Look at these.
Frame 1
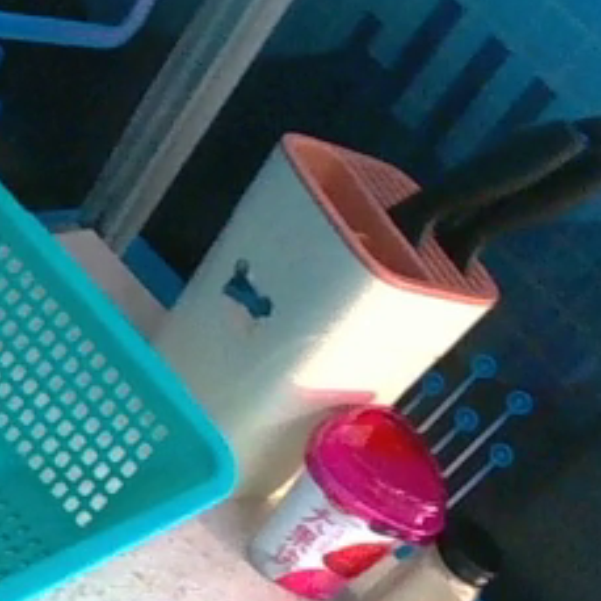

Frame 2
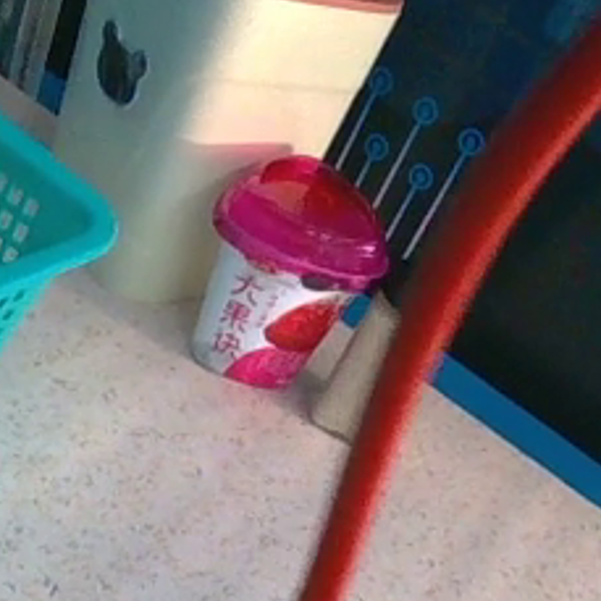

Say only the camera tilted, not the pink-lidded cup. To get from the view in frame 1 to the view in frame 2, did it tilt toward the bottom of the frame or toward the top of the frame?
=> toward the bottom of the frame
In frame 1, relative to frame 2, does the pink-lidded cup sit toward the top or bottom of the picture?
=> bottom
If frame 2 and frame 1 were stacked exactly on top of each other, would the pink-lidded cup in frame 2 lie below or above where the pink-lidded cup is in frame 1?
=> above
